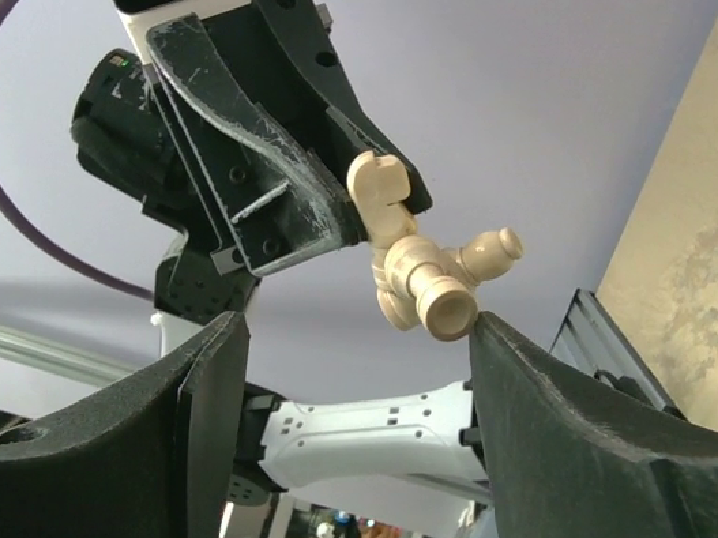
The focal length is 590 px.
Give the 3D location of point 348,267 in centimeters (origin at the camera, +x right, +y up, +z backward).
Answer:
(-1.3, 0.2, -72.5)

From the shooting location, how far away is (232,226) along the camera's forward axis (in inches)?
8.73

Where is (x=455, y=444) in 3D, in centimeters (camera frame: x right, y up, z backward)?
(7.1, -12.9, -43.6)

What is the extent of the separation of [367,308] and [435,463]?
0.306 m

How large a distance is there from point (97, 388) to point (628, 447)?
85.4 cm

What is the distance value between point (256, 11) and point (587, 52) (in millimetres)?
509

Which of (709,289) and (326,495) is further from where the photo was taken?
(326,495)

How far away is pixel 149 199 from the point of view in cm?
32.3

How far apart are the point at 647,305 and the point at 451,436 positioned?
9.87 inches

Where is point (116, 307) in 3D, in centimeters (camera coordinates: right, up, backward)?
(-31.5, -4.9, -77.0)

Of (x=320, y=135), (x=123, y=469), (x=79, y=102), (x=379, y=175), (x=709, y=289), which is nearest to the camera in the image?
(x=123, y=469)

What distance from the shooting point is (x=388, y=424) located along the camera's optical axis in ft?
1.548

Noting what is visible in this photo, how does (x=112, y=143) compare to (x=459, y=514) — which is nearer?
(x=112, y=143)

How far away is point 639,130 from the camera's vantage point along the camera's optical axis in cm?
64.5

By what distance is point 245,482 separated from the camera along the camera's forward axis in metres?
0.513

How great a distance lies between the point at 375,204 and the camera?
0.507ft

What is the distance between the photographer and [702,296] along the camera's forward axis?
472 millimetres

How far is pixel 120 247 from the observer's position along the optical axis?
29.12 inches

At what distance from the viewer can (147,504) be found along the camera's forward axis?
0.260ft

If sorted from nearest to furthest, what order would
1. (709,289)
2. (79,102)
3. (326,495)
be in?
1. (79,102)
2. (709,289)
3. (326,495)

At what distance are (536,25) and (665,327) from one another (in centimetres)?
33.8

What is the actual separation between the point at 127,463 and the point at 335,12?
639 mm
